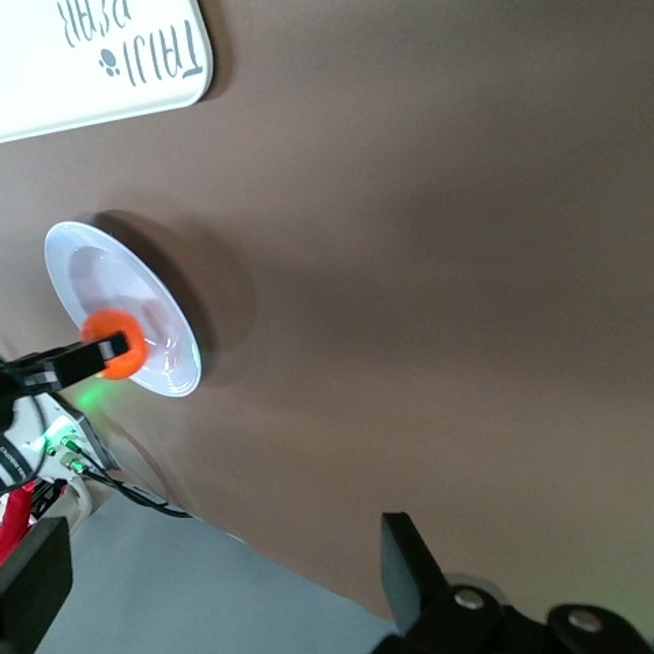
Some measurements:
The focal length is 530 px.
Query: Measure the sideways offset of the orange @ (x=134, y=360) from the jaws.
Result: 116 millimetres to the left.
Query: camera to the orange @ (x=134, y=360) distance pls
Result: Approximately 538 millimetres.
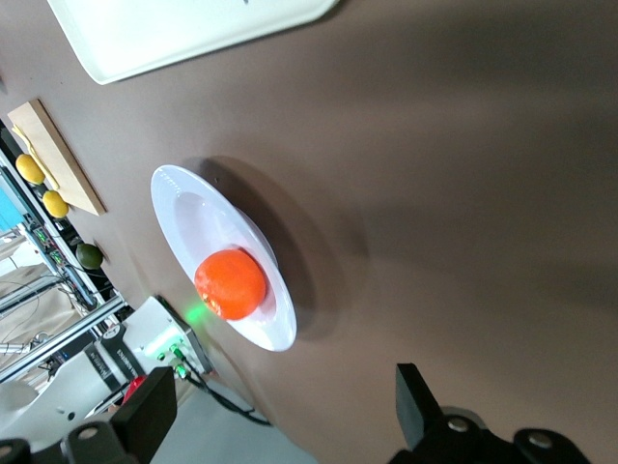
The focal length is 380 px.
Query: Measure the sideways offset of the orange from the jaws.
Result: 65 millimetres to the left.
Query: camera to the plate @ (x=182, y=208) distance pls
Result: Approximately 402 millimetres.
